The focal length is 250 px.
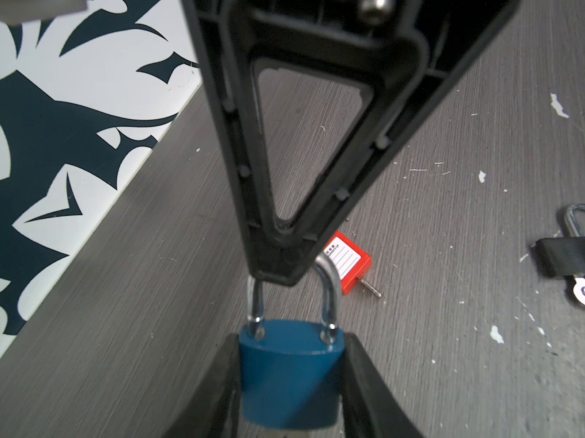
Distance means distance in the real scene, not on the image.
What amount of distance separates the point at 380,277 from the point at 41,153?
48.9 centimetres

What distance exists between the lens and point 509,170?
0.240 meters

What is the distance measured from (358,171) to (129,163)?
1.712ft

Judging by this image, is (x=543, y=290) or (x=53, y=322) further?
(x=53, y=322)

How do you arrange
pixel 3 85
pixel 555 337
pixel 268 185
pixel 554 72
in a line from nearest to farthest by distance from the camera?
pixel 268 185 < pixel 555 337 < pixel 554 72 < pixel 3 85

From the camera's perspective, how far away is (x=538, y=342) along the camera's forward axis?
0.595ft

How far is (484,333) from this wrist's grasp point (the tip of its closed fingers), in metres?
0.180

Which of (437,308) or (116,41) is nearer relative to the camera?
(437,308)

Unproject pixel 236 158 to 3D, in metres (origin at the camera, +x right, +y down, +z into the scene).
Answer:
(-0.014, -0.014, 0.061)

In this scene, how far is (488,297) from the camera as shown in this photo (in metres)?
0.201

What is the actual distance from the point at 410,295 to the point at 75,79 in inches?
21.13

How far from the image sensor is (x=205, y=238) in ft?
1.041

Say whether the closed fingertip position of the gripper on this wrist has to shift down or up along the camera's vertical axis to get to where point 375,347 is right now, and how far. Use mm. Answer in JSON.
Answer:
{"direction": "down", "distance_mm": 52}

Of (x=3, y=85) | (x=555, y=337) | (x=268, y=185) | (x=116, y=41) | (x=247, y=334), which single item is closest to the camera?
(x=268, y=185)

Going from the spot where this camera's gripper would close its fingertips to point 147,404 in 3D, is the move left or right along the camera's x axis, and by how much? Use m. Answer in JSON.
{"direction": "left", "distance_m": 0.140}

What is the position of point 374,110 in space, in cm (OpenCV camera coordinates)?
(2.1, -2.7, 6.3)

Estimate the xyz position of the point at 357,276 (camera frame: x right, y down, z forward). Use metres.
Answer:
(0.058, 0.047, 0.222)

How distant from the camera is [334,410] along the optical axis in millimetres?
91

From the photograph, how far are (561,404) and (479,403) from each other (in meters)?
0.046

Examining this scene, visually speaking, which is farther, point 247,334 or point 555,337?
point 555,337

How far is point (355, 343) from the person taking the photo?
8.7 centimetres

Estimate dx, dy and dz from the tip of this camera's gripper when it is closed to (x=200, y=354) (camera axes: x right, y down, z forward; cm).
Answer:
(-9.0, 8.0, 15.4)

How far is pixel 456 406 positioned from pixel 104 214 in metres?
0.533

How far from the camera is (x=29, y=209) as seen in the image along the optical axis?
0.354m

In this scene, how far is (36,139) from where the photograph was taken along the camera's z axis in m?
0.345

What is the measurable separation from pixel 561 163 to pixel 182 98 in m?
0.611

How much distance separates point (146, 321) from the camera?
0.287 meters
